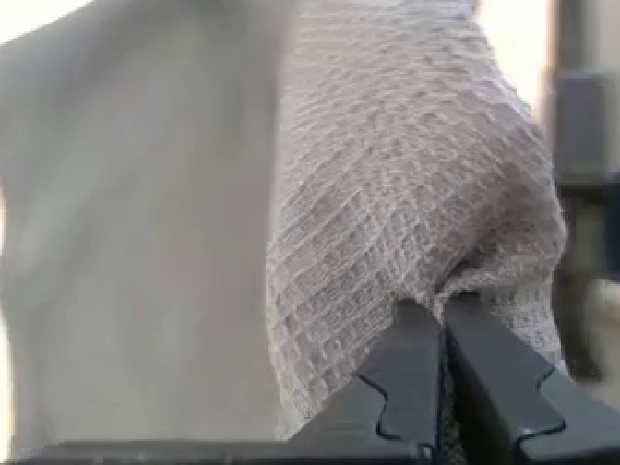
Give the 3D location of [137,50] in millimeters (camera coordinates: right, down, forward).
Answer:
(-92, -99, 333)

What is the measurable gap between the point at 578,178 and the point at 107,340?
0.706ft

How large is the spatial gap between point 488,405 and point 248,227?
22.0 centimetres

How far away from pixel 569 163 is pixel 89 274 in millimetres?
224

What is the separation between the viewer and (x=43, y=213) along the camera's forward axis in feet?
1.04

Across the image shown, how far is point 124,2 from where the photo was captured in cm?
34.3

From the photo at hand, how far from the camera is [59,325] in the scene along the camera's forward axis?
0.961 feet

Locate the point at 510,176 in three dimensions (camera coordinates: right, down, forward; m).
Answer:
(0.038, -0.011, 0.108)

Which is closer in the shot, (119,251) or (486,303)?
(486,303)

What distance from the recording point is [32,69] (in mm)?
347

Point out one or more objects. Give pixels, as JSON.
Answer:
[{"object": "grey waffle-weave towel", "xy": [379, 202]}]

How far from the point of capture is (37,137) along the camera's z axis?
33.6 cm

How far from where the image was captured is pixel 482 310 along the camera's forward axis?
94mm

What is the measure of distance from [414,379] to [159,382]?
0.720ft

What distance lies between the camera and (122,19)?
13.39 inches

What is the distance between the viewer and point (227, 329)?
26.8cm

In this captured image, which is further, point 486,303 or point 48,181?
point 48,181

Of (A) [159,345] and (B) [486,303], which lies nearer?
(B) [486,303]
